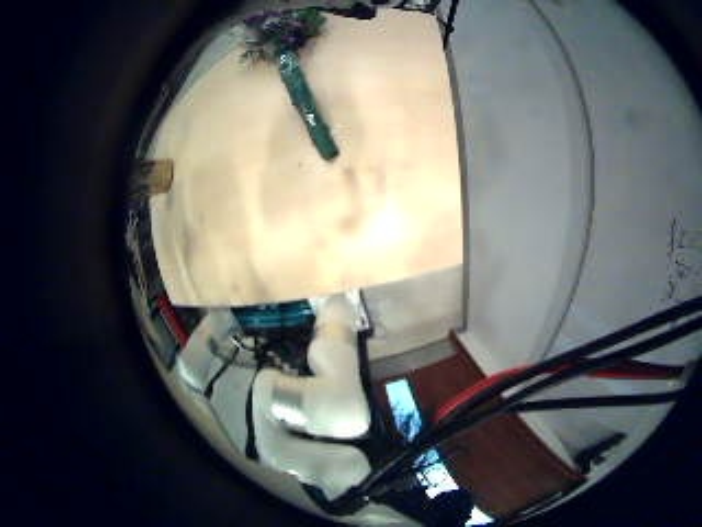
In this picture, how far from the camera is the surface at (477, 200) (meters)? Format: JSON
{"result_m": 1.036}
Which of the surface at (455, 240) or the surface at (496, 286) is the shorter distance from the camera? Format: JSON
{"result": "surface at (455, 240)"}
Can you tell me which is farther away, the surface at (314, 343) or the surface at (349, 236)? Format: JSON
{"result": "surface at (349, 236)"}
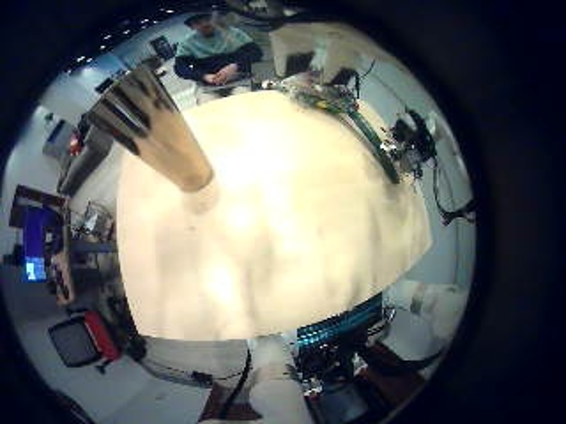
In this picture, how far from the camera is the surface at (135, 154) (meters)? Format: JSON
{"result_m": 0.154}
Which of the surface at (183, 145) or the surface at (152, 257) is the shorter distance from the camera? Format: JSON
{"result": "surface at (183, 145)"}
Can you tell me which is farther away, the surface at (207, 129) or the surface at (333, 211)? Format: JSON
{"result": "surface at (207, 129)"}
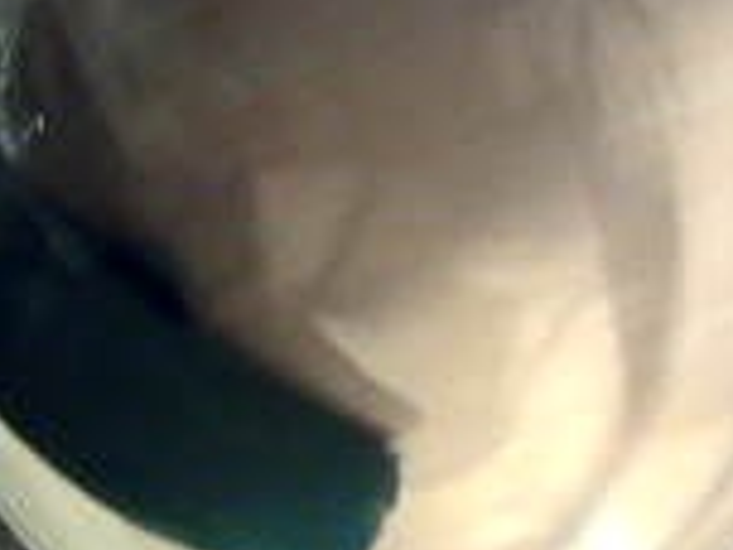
In this picture, how far from the camera is the surface at (475, 171) (meters)? Format: JSON
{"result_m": 0.051}
Which of the surface at (672, 508) or the surface at (532, 26) is the shorter distance from the camera? Format: JSON
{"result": "surface at (532, 26)"}
Can you tell me which is farther away, the surface at (677, 166) or the surface at (605, 537)? Format: JSON
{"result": "surface at (605, 537)"}
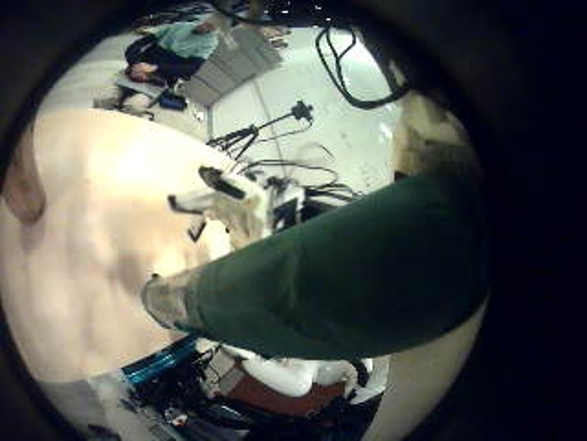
In this picture, how far from the camera is the surface at (171, 237) (meters)? Format: JSON
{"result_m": 0.401}
Which of the surface at (184, 164) or the surface at (222, 140) is the shorter distance from the camera? Format: JSON
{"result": "surface at (184, 164)"}
Can you tell me which is farther away, the surface at (354, 188) or the surface at (131, 280)? Format: JSON
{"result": "surface at (354, 188)"}
